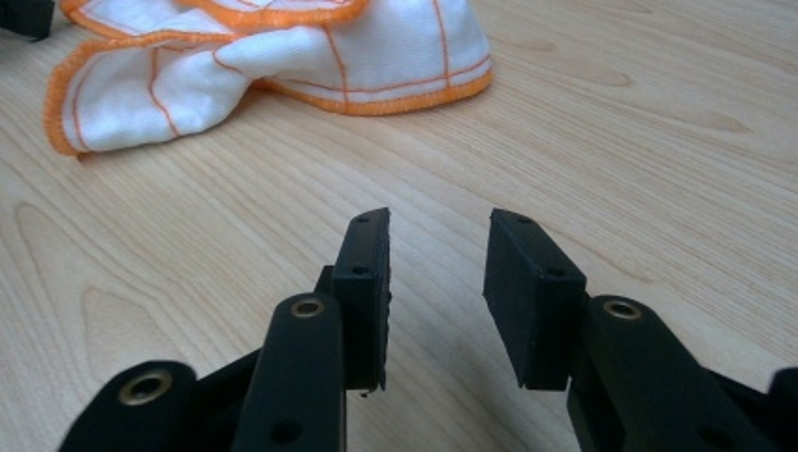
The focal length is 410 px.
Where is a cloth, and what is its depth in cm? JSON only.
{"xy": [367, 57], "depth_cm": 16.9}
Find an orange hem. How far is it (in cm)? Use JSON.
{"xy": [68, 68], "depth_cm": 15.7}
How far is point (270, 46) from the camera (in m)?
0.163
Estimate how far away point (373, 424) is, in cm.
11.7
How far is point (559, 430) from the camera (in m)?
0.114
